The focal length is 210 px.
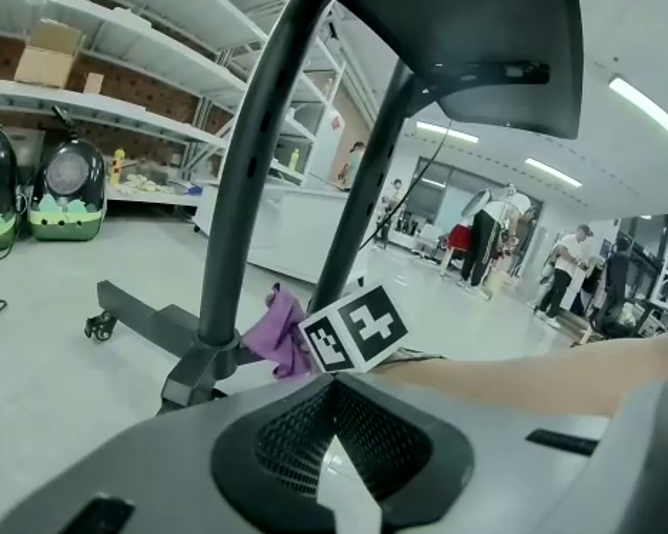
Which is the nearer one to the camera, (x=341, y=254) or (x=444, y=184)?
(x=341, y=254)

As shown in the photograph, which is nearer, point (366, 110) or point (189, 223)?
point (189, 223)

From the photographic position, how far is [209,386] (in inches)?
8.91

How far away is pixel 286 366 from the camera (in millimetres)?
298

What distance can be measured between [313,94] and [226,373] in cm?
251.8

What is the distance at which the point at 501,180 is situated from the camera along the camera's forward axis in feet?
15.00

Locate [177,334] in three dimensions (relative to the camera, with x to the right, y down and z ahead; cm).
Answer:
(-22.7, 9.9, 26.5)

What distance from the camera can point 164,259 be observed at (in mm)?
726

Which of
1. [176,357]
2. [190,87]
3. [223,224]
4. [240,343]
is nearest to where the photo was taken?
[223,224]

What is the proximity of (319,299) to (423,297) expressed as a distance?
1252 millimetres

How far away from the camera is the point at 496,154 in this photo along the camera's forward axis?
4026 mm

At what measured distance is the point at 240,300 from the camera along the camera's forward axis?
653mm

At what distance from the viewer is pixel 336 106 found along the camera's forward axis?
3257 millimetres

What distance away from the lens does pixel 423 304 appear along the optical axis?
129.0cm

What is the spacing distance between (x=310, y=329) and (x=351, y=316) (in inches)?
1.96

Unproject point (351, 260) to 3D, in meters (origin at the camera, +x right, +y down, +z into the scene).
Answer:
(0.032, -0.012, 0.380)

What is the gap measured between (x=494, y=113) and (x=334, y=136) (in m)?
2.60

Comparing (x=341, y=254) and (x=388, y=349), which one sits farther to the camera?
(x=341, y=254)

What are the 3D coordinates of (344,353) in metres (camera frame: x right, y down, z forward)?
(0.009, 0.073, 0.175)

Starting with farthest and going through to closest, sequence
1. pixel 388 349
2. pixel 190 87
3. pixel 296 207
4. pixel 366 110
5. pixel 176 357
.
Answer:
pixel 366 110 → pixel 190 87 → pixel 296 207 → pixel 176 357 → pixel 388 349

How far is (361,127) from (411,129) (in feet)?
4.50

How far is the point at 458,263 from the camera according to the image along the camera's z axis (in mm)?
4661

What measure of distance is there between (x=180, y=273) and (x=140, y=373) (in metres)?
0.47
